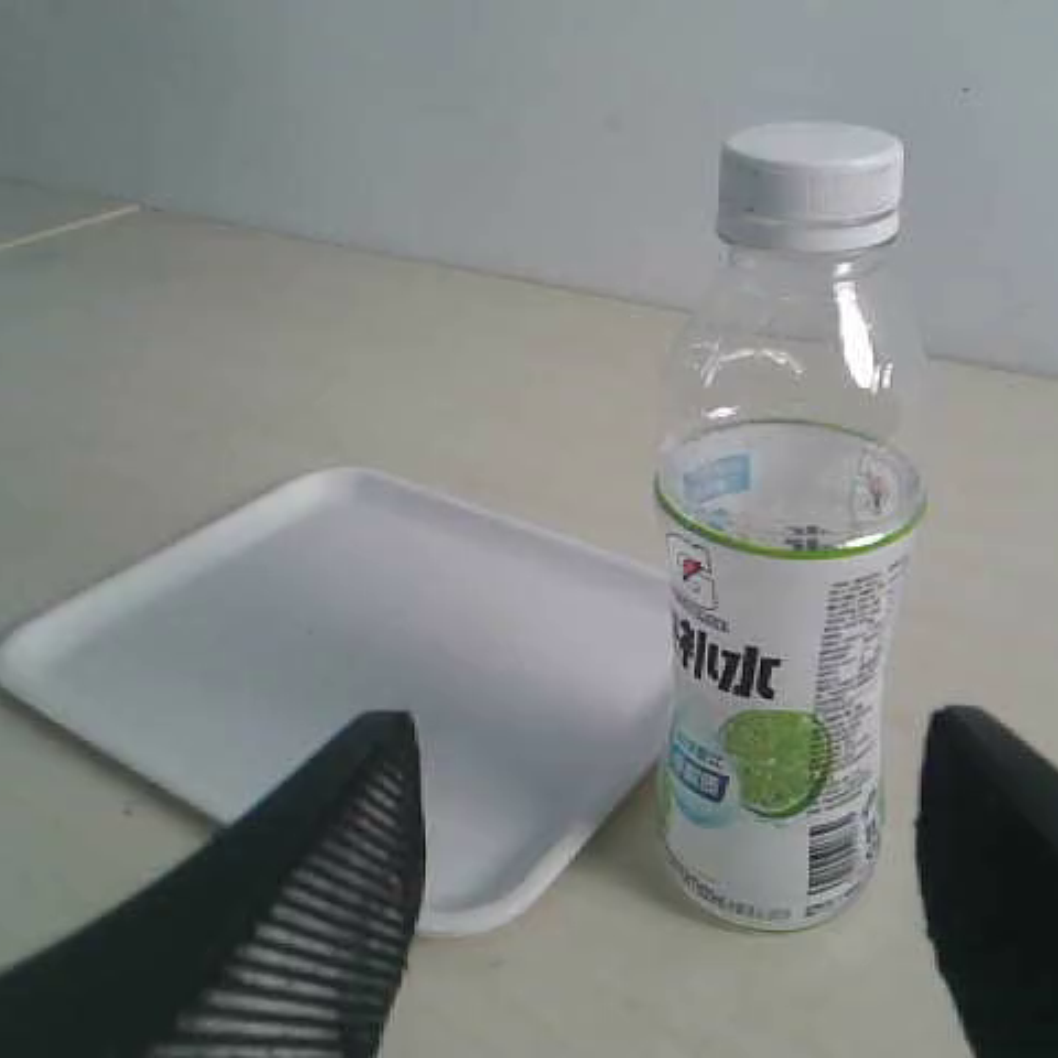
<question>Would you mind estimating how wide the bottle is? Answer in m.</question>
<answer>approx. 0.063 meters</answer>
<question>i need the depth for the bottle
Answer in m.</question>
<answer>approx. 0.266 meters</answer>
